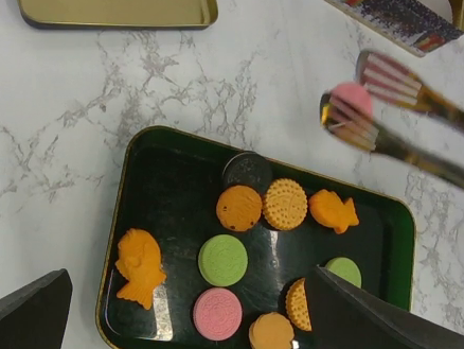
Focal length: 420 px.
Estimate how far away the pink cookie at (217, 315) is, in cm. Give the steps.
True span ≈ 4.4 cm
Edge pixels: (217, 288), (217, 339)
Apparent span = 339 - 288 = 51 px
Distance = focal length · true span / apparent span = 420 · 4.4 / 51 = 36.2 cm
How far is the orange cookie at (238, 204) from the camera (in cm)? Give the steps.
True span ≈ 4.0 cm
Edge pixels: (238, 186), (238, 231)
Apparent span = 231 - 186 = 45 px
Distance = focal length · true span / apparent span = 420 · 4.0 / 45 = 37.3 cm
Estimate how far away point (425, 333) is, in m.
0.087
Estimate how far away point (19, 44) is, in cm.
32.5
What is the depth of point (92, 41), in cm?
34.7
